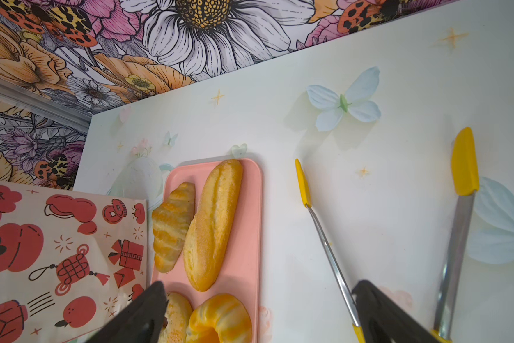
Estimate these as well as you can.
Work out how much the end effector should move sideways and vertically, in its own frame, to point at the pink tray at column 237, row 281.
3.8 centimetres left / 18.3 centimetres down
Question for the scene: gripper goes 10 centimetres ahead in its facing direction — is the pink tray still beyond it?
Yes
